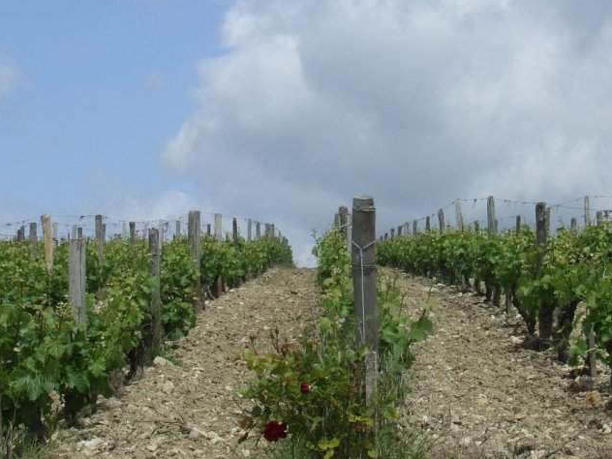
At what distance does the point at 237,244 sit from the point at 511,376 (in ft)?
46.1

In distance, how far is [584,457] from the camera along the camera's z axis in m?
5.83

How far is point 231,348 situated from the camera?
11.4 metres

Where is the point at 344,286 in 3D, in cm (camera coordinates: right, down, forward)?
(37, 54, 888)

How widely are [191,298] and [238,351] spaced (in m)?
3.07

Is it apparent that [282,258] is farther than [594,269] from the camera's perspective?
Yes

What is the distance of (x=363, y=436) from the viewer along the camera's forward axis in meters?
4.85

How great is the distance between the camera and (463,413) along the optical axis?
7.49 m

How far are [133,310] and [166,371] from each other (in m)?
1.19

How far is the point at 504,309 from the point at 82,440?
9016 mm

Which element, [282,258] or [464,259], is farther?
[282,258]

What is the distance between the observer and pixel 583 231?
16.2 meters

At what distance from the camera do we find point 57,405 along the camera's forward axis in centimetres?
835

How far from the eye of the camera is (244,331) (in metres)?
12.8

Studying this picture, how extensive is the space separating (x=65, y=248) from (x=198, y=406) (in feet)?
35.7

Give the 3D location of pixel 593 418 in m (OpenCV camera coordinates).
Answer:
(2.25, 1.48, 7.24)

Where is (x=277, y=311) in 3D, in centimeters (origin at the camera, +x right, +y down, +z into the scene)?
(-48, 137, 1555)

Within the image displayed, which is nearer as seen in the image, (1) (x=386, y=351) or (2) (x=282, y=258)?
(1) (x=386, y=351)

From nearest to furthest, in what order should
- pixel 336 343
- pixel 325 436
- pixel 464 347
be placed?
pixel 325 436 → pixel 336 343 → pixel 464 347

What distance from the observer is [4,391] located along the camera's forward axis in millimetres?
6608

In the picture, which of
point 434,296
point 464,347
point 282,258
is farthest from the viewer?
point 282,258

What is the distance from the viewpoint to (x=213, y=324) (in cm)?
1351

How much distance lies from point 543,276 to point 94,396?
5147 millimetres
